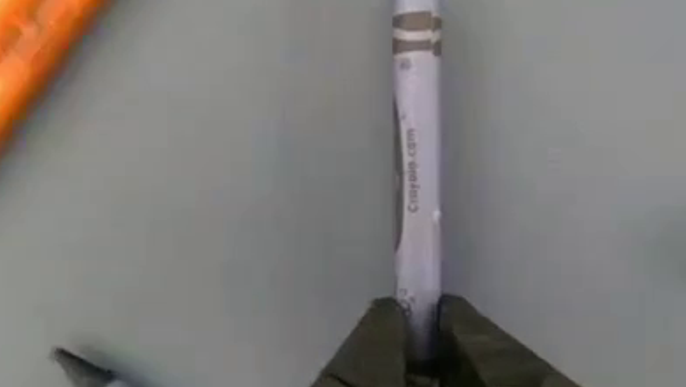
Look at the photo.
What distance is there between the spot at column 134, row 2 and the blue-grey crayon located at column 415, row 134? Measure in cm. Tell me briefly.
roughly 6.1 cm
Depth estimate for the blue-grey crayon located at column 415, row 134, please. Measure in cm. Tell me briefly.
Maybe 9.9 cm.
How far off is the spot at column 245, row 291 from whoever took this picture? Measure in cm. Tell me briefly.
Roughly 11.8 cm from the viewpoint.
How far back from the lens is the spot at column 537, row 210? Measure in cm. Answer in a sentence.
It's 11.2 cm away.
Roughly how much farther back than the spot at column 456, row 338 is the spot at column 192, row 124? Measure in cm. Tell me briefly.
Around 3.2 cm deeper.
does the camera sit more than 20 cm from the spot at column 664, row 282
Write 1 for yes and 0 for no.
0
Taking depth into account, what's the distance between the spot at column 145, row 301 and the spot at column 456, row 338? Measure in cm. Tell me briefly.
roughly 6.9 cm
